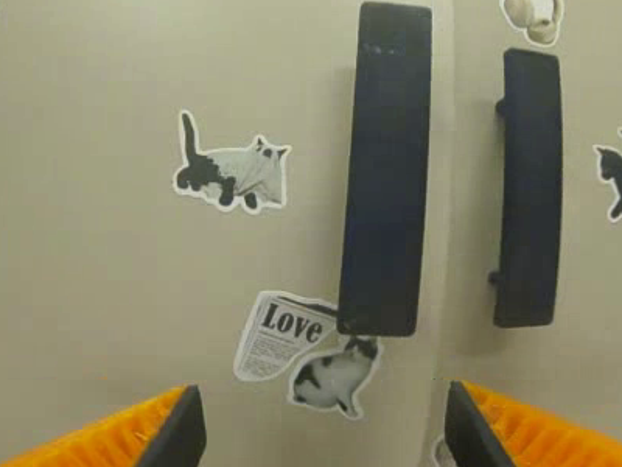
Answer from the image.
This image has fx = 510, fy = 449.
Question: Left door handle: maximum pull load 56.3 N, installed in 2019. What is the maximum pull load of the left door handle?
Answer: The left door handle's maximum pull load is 56.3 N.

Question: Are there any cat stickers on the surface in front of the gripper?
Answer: Yes, there are.

Question: Let me check the distance from pixel (x=153, y=47) to the beige cabinet at pixel (x=207, y=50). (Unit: cm)
Answer: 3.0 cm.

Question: Please tell me the depth of pixel (x=78, y=186) as seen from the camera. (Unit: cm)
Answer: 23.2 cm.

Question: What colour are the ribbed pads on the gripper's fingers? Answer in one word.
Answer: Orange

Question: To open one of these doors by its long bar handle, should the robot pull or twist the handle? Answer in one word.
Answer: Pull

Question: Tell me if the beige cabinet at pixel (x=207, y=50) is nearer to the camera than 50 cm. Return a boolean.
Answer: True

